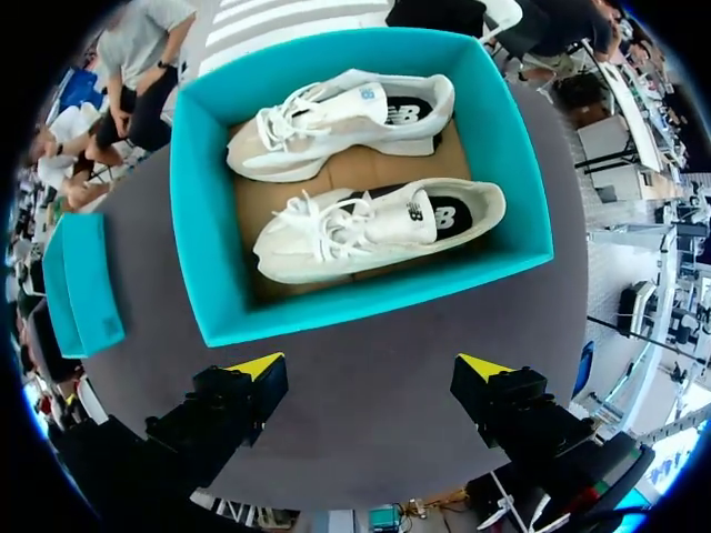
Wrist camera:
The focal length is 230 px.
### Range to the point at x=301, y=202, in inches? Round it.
about 9 inches

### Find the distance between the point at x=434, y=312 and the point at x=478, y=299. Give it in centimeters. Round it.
about 8 centimeters

